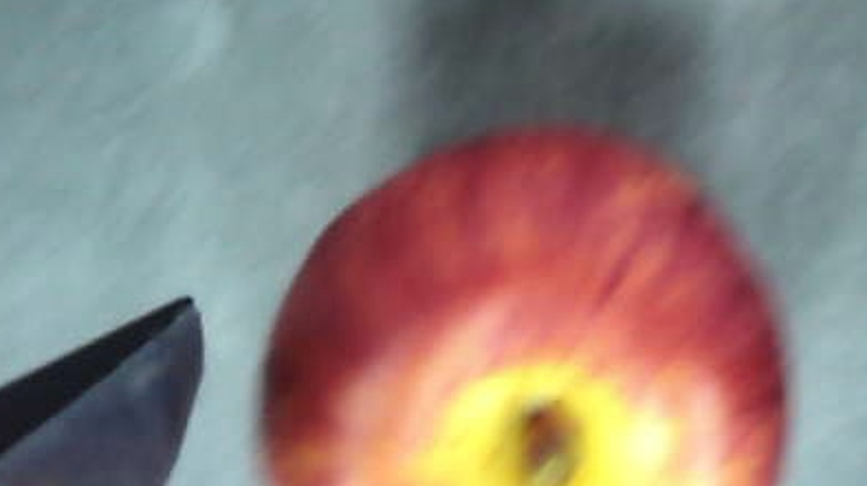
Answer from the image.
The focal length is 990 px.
the apple at column 522, row 394 fingertip range: 14 mm
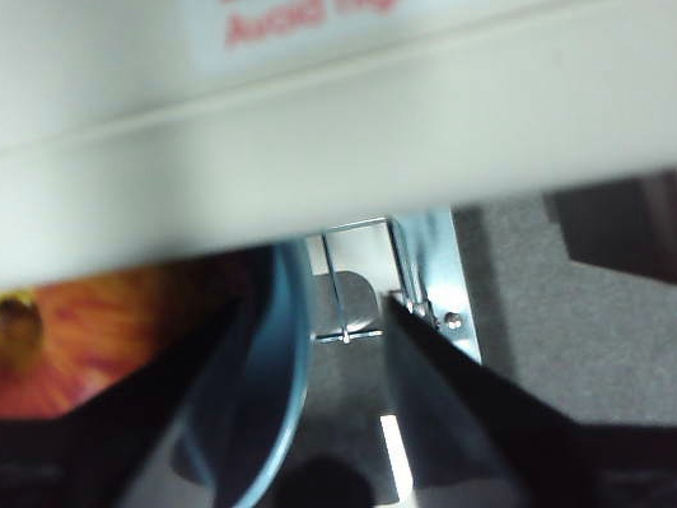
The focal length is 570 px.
the apple at column 19, row 354 fingertip range: 64 mm
